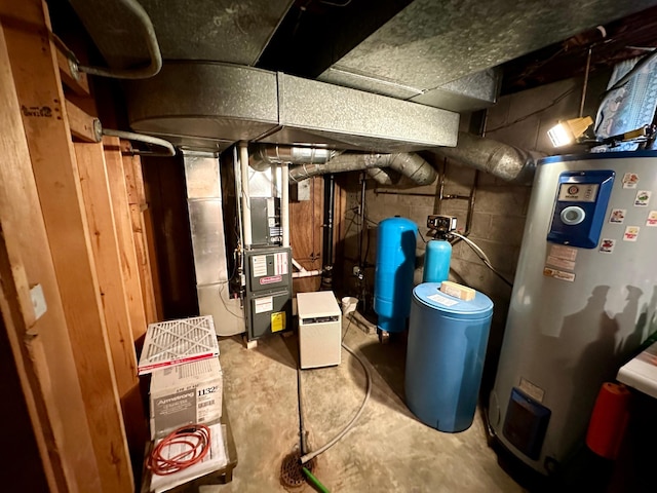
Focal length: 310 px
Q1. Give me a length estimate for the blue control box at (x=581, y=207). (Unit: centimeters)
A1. Approximately 35 centimetres.

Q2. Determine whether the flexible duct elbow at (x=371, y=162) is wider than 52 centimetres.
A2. No

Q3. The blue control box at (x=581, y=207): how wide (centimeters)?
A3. Around 23 centimetres across.

